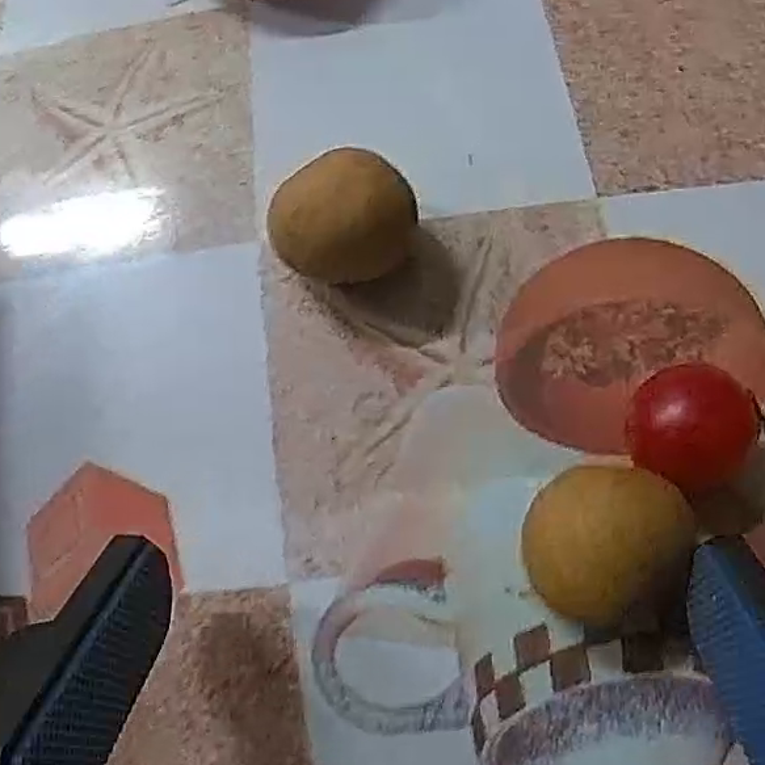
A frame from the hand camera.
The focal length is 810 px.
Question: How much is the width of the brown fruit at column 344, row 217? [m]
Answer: Approx. 0.026m

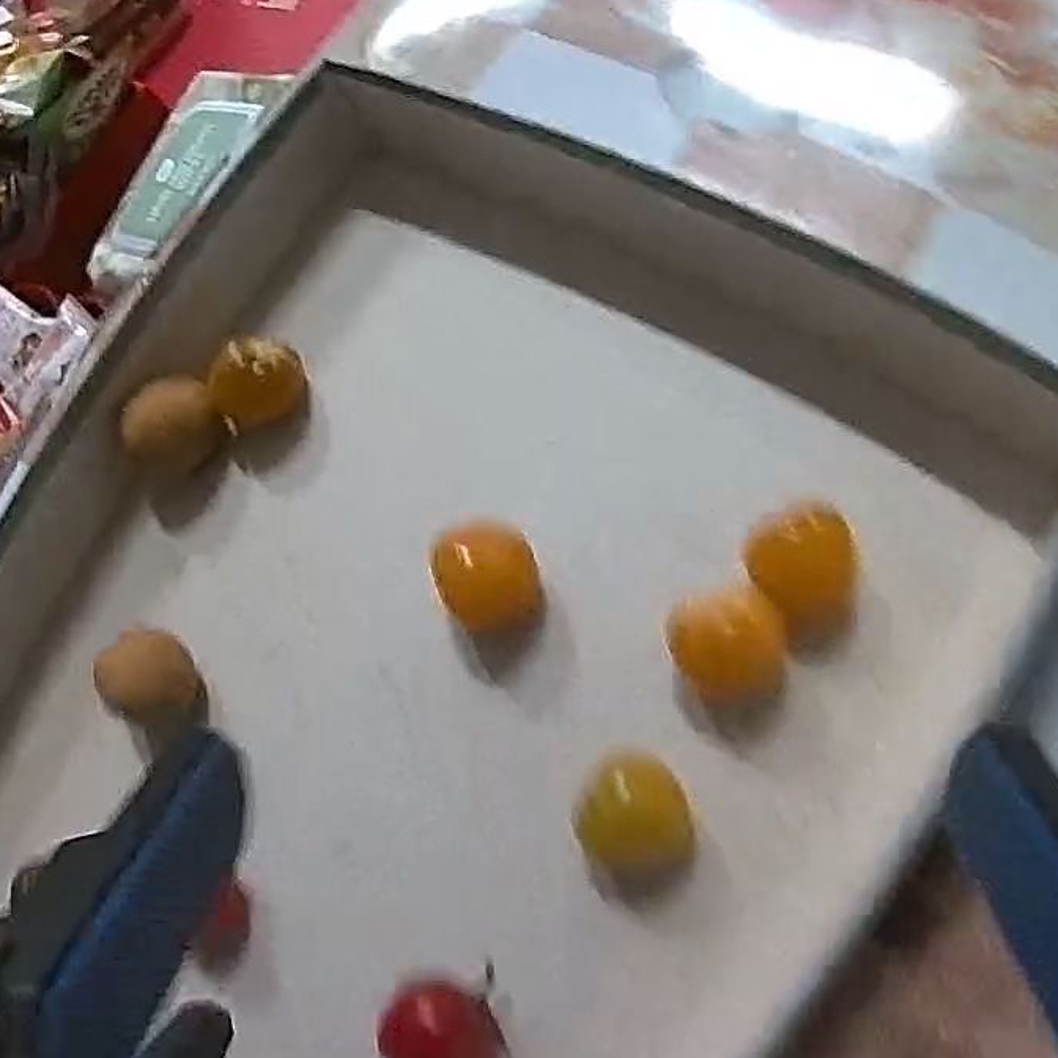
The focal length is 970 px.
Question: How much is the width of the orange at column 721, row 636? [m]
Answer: Approx. 0.022m

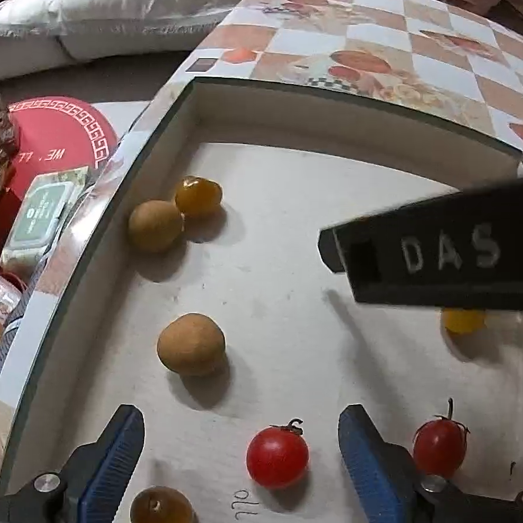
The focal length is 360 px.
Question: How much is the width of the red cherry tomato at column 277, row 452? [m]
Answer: Approx. 0.022m

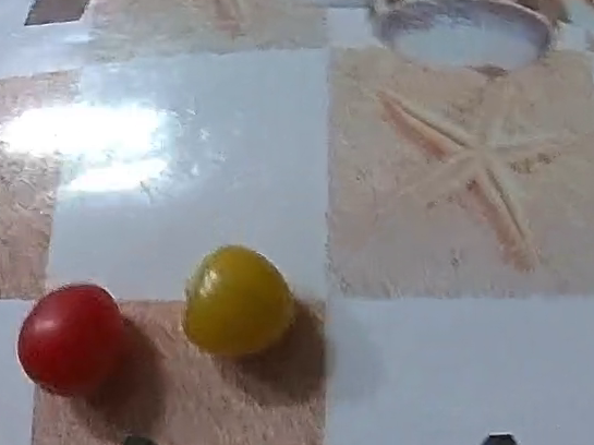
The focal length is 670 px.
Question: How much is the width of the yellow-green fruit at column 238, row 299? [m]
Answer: Approx. 0.021m

